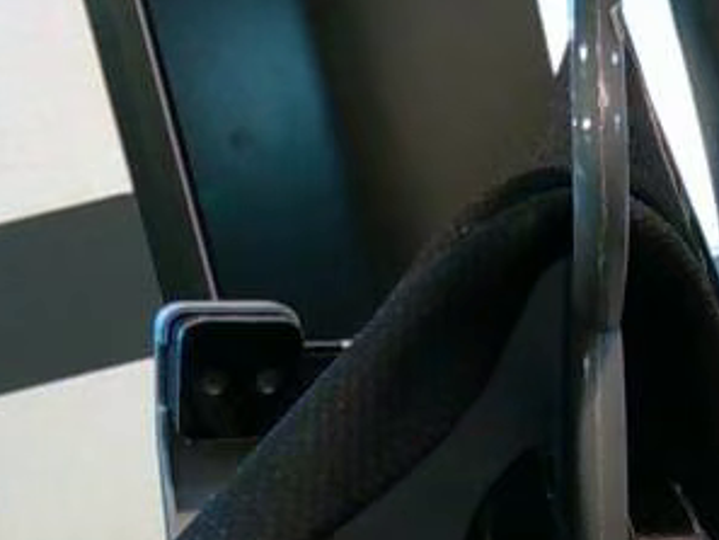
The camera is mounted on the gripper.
pixel (279, 386) range from camera: 11.9 in
pixel (124, 25) z-depth: 50.3 in
range to pixel (560, 514): 3.2 in
